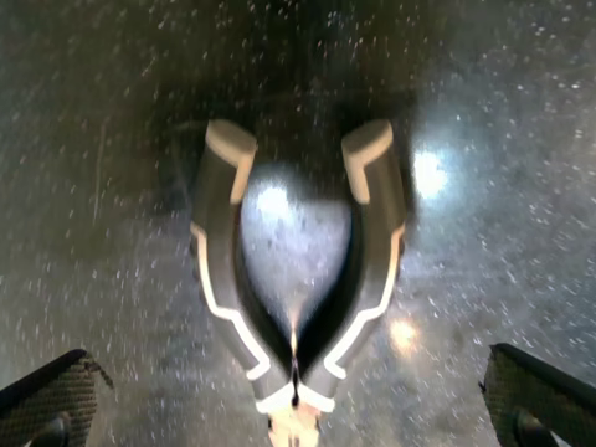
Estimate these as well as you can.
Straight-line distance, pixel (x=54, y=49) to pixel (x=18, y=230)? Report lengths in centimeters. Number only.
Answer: 6.1
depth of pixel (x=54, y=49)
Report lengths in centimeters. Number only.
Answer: 10.2
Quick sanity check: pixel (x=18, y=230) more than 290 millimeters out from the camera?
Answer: No
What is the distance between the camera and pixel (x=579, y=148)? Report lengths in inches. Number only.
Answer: 4.8
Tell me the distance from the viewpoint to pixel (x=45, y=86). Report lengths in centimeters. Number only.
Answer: 10.6
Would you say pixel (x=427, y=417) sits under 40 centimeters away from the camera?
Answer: Yes
